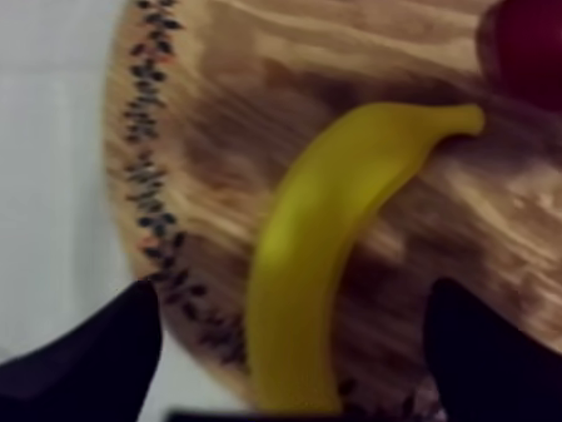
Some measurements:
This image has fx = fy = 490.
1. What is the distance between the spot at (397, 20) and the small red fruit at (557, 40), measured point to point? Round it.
7 centimetres or so.
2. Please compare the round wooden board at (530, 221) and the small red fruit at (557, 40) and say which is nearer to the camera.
It looks like the small red fruit is nearer.
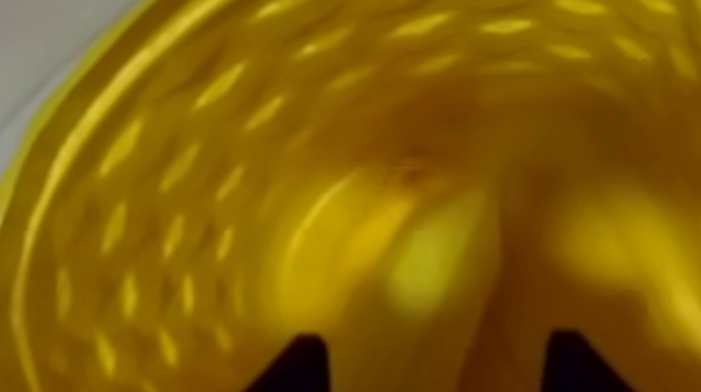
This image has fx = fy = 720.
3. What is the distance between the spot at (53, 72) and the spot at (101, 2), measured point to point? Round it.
4 centimetres or so.
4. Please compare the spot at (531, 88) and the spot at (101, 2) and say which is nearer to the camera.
It looks like the spot at (531, 88) is nearer.
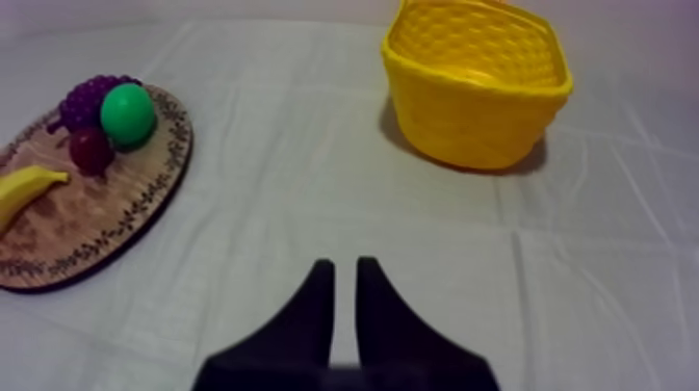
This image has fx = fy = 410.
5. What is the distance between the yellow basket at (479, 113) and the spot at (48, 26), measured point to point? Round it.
86 centimetres or so.
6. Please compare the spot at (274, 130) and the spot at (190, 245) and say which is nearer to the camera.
It looks like the spot at (190, 245) is nearer.
